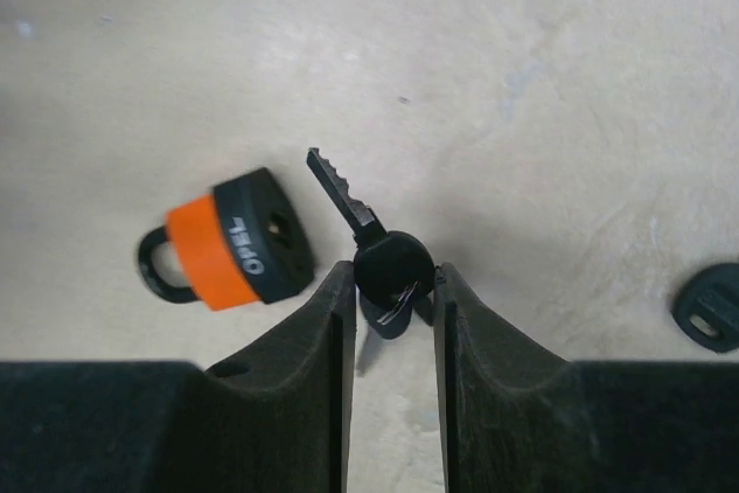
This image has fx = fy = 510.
Operator: Sweeping a ruler's edge top-to-bottom across the picture, which object does it meet first, the key seen at (724, 311) or the padlock?
Robot: the padlock
Operator: Counting pixel columns from the left edge, does the padlock sit in a higher-numbered column than the key seen at (724, 311)?
Robot: no
Operator: From the camera's view, which of the two is not the rightmost: the padlock or the key seen at (724, 311)?
Robot: the padlock
